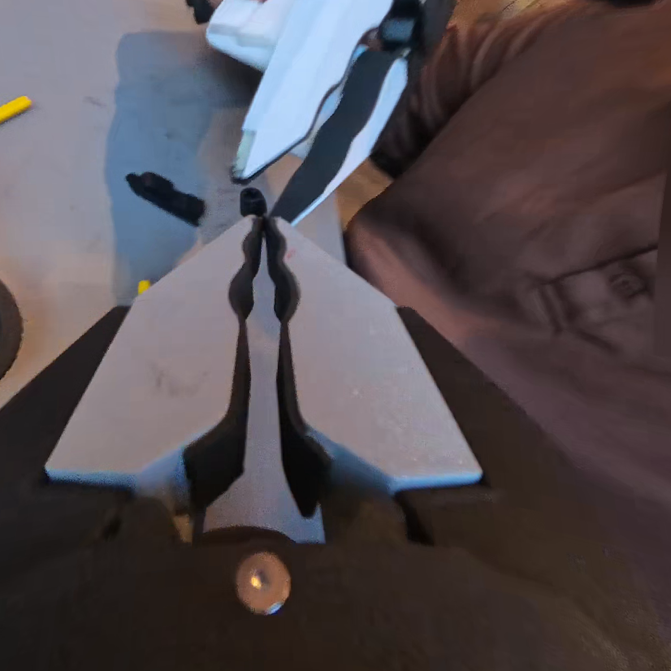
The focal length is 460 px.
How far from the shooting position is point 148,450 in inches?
2.65

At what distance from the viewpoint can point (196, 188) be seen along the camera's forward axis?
217 mm

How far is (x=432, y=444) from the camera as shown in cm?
7.5

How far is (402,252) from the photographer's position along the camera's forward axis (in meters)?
0.321

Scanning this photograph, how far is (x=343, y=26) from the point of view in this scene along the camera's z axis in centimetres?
13.3

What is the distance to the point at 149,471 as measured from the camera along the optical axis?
0.214 ft

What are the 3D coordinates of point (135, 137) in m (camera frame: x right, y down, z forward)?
(-0.097, -0.096, 0.195)

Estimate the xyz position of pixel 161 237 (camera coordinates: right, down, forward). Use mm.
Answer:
(-78, -44, 188)

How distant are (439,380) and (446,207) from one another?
0.250 meters

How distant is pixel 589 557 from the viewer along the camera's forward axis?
66mm

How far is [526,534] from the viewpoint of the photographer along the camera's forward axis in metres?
0.067

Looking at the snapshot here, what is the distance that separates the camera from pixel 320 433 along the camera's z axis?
0.241 ft

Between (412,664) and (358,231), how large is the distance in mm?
309

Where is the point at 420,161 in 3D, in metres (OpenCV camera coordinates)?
(0.062, -0.135, 0.342)
